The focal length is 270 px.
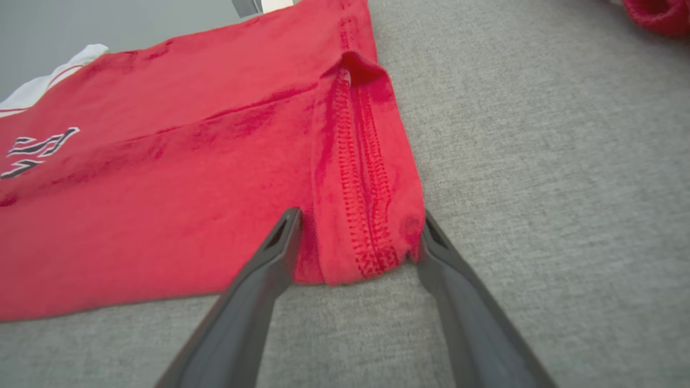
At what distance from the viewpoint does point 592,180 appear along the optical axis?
0.306 feet

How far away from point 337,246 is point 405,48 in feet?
0.424

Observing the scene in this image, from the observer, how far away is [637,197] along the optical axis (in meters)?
0.087

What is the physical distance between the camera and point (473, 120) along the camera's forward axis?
11.7cm

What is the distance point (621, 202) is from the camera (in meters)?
0.088

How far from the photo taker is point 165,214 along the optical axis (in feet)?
0.395

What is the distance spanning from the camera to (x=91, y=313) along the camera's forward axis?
10.6 cm

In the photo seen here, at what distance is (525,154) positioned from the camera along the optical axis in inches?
4.06

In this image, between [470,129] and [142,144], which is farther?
[142,144]

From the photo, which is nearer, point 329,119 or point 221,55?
point 329,119

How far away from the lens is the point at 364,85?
13.1 cm

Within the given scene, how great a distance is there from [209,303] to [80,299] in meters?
0.061

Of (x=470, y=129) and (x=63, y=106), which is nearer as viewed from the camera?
(x=470, y=129)

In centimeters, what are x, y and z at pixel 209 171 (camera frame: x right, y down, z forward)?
(-6.6, -1.0, 12.9)

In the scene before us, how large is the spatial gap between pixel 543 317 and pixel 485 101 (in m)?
0.092

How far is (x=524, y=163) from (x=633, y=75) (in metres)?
0.077

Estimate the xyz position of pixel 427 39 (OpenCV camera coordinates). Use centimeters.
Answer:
(5.0, -9.3, 15.9)

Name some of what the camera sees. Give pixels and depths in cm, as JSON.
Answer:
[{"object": "garment", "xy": [366, 215], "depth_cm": 9.6}]
